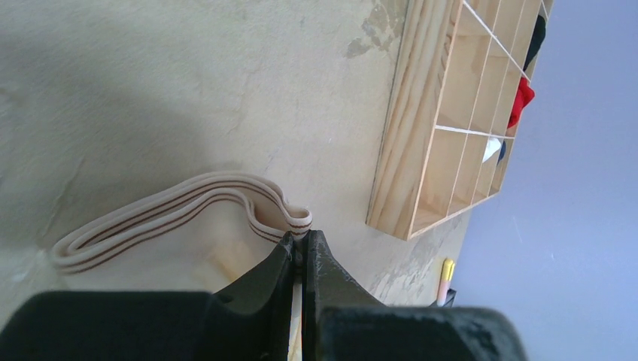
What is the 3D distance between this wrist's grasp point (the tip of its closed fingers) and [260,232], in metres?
0.027

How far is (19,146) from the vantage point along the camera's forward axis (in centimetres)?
11.9

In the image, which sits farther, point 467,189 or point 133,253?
point 467,189

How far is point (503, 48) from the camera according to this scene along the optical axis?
40.4cm

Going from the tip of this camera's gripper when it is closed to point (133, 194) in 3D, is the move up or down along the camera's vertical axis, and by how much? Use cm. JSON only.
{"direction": "up", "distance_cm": 2.0}

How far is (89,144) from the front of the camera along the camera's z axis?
136 mm

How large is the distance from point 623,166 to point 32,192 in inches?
32.02

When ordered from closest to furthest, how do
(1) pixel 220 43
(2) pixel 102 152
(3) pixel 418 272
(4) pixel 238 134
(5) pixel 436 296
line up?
(2) pixel 102 152, (1) pixel 220 43, (4) pixel 238 134, (3) pixel 418 272, (5) pixel 436 296

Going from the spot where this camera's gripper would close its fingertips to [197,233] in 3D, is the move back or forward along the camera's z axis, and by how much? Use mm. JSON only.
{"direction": "forward", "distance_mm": 31}

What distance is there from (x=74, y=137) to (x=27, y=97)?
2.0 centimetres

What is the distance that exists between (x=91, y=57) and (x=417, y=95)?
0.825 feet

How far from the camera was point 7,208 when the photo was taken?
0.121m

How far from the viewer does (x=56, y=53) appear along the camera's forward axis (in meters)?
0.120

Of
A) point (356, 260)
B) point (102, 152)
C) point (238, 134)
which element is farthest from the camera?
point (356, 260)

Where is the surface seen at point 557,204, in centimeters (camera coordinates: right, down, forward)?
(47.7, 4.2, 65.2)

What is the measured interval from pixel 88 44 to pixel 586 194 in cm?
78.7

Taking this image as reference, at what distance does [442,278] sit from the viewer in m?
0.677

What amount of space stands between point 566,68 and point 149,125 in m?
0.779

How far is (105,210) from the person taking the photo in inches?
5.81

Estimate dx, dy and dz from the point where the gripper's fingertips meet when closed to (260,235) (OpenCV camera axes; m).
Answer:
(-0.024, 0.001, 0.016)

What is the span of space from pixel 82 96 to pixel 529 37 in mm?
593

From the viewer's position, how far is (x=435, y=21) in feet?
0.936

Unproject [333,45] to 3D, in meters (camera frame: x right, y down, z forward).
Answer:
(0.007, -0.102, 0.237)

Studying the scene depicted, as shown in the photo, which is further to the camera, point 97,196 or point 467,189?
point 467,189

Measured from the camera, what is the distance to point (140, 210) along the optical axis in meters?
0.155

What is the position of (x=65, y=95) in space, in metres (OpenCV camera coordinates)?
(-0.102, -0.035, 0.125)

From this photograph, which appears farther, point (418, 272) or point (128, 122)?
point (418, 272)
